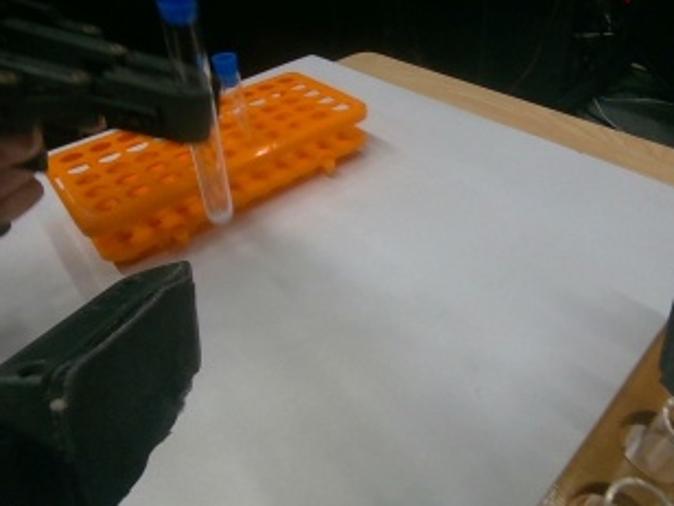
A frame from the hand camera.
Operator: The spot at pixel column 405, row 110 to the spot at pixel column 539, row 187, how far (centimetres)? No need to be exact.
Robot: They're about 18 cm apart.
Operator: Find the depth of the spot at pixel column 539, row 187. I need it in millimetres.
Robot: 374 mm from the camera.
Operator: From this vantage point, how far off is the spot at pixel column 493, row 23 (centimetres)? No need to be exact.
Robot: I'd say 146 cm.
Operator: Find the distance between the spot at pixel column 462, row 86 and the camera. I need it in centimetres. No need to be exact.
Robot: 58 cm from the camera.
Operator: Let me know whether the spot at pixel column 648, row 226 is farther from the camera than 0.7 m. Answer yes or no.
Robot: No
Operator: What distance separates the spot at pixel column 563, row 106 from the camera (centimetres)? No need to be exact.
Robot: Around 160 cm.
